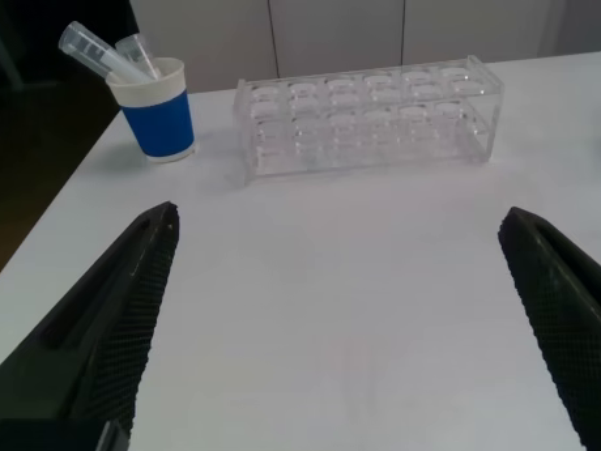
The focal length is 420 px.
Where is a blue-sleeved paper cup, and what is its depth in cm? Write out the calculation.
Position in the image: (154, 102)
Opposite edges: (148, 82), (172, 159)
Size in pixels = sqrt((172 - 148)^2 + (159 - 82)^2) = 81 px
True size: about 8.6 cm
Depth = focal length * true size / size in pixels = 420 * 8.6 / 81 = 44.6 cm
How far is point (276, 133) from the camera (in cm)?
39.6
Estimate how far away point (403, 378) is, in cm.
24.6
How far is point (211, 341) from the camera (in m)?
0.279
